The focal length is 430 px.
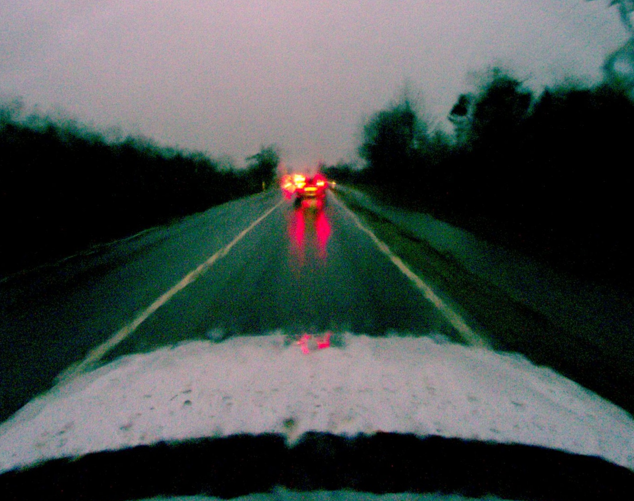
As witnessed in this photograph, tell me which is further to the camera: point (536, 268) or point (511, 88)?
point (511, 88)

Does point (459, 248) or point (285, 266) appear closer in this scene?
point (285, 266)

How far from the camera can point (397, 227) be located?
13.4 meters

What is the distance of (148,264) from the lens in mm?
7927

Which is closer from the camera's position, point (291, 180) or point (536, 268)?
point (536, 268)

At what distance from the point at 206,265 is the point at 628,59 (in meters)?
30.5

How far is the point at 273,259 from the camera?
26.1 ft

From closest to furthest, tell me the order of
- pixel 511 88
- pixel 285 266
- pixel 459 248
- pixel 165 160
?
pixel 285 266, pixel 459 248, pixel 511 88, pixel 165 160

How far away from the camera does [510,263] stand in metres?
8.29

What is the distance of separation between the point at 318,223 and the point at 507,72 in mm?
15926

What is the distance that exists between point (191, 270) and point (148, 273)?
704mm

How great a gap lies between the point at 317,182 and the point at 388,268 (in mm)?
14462

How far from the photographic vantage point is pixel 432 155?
41.4 m

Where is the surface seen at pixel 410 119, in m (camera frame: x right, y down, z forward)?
(11.22, -15.51, 49.92)

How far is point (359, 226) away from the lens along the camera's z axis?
1293cm

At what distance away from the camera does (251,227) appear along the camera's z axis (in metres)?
12.6

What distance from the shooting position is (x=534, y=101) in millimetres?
19758

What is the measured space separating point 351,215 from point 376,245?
21.7 ft

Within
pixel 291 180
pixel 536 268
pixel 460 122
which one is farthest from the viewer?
pixel 460 122

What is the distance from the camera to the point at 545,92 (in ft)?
64.1

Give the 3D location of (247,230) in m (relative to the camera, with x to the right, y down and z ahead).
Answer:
(-2.00, -0.58, 12.19)

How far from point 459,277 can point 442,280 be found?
20.8 inches

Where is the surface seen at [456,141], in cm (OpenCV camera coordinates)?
(1071, -829, 3238)
